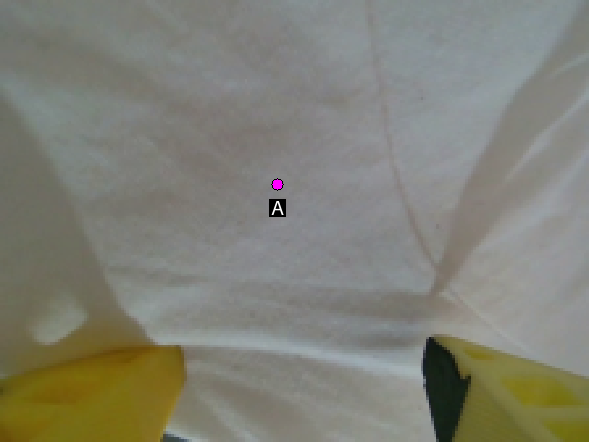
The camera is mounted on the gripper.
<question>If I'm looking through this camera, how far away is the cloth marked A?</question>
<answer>about 7.8 cm</answer>
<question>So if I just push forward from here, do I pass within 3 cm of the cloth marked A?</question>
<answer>no</answer>
